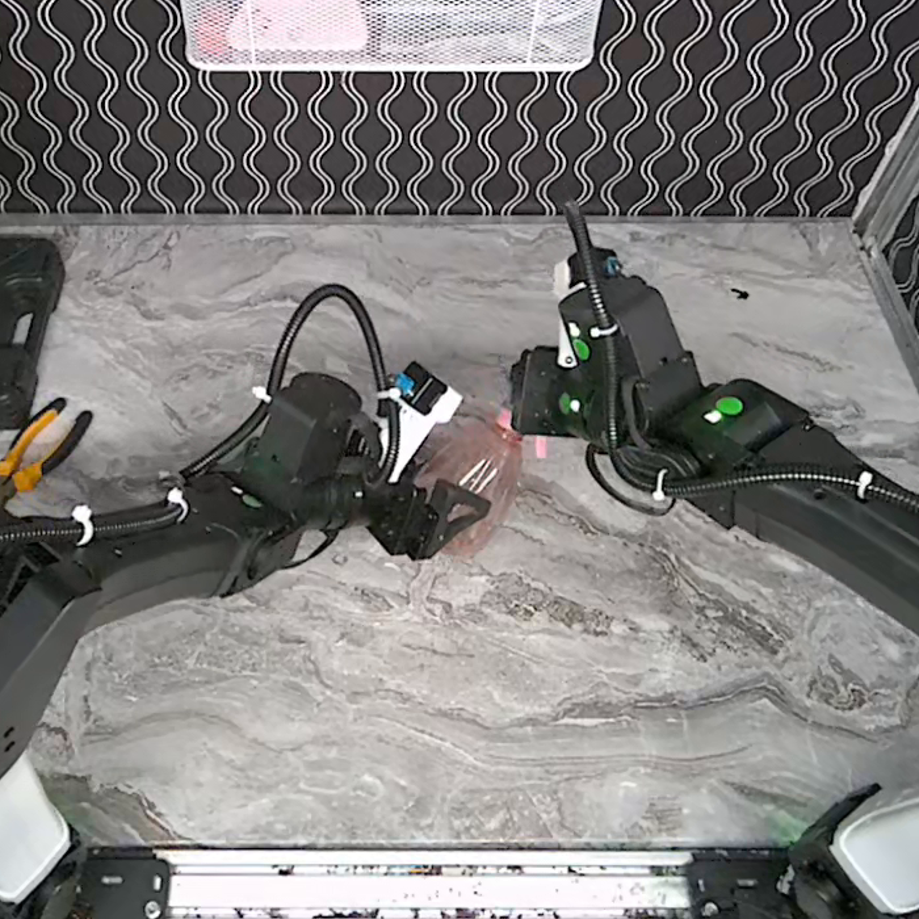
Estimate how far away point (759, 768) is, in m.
0.831
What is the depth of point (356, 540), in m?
0.965
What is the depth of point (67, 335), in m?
1.122
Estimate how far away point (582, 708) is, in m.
0.859
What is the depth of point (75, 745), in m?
0.844
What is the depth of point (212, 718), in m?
0.858
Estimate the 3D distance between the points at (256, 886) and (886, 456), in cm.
74.4
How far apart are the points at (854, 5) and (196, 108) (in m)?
0.730
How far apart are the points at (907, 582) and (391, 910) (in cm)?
49.8
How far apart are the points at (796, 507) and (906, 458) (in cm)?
58.5
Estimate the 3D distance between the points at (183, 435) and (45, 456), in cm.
14.1
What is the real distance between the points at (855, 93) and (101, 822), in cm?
108.3
